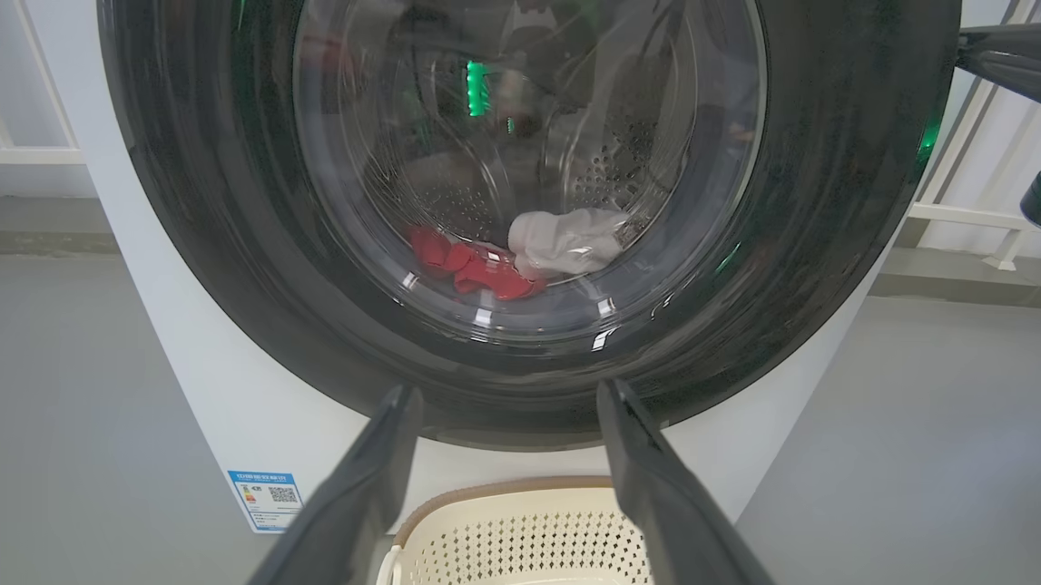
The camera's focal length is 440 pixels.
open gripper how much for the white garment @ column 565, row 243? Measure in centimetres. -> 5.6 centimetres
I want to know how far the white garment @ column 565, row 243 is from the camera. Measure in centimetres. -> 40.7 centimetres
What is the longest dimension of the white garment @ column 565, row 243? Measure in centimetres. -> 9.8 centimetres
